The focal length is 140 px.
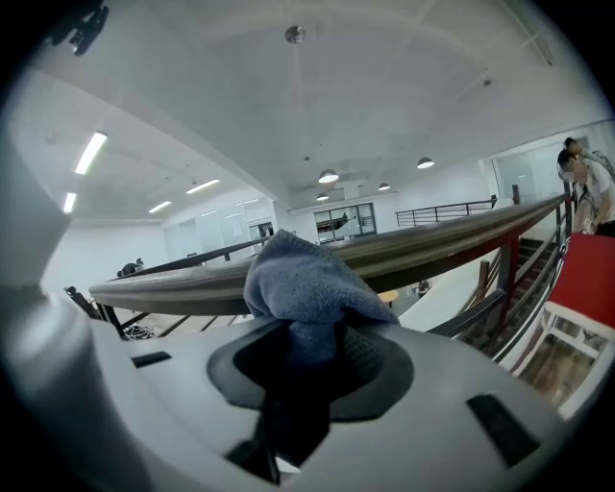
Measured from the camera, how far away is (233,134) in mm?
1810

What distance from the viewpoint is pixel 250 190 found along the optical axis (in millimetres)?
5347

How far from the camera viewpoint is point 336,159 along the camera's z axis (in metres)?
4.63

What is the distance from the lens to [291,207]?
7731 millimetres

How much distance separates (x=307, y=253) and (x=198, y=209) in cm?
697.0

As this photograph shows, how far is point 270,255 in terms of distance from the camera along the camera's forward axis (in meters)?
0.11

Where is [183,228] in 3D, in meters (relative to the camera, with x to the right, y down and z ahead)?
(-5.402, -0.595, 5.159)

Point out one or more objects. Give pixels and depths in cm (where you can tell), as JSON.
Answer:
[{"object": "handrail", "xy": [441, 242]}, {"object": "cloth", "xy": [308, 283], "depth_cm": 9.0}]

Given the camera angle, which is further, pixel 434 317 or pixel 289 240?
pixel 434 317

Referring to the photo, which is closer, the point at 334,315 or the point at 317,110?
the point at 334,315

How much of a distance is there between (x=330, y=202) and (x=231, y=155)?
6.79 m

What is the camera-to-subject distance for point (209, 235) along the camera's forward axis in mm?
5215

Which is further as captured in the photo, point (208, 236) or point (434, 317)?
point (208, 236)

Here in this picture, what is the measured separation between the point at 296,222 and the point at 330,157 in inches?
180.26

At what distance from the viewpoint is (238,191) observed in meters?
5.32

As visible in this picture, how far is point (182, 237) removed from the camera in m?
5.17

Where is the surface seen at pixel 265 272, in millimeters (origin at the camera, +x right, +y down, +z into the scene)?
(-30, 22, 102)

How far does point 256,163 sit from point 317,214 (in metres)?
6.00
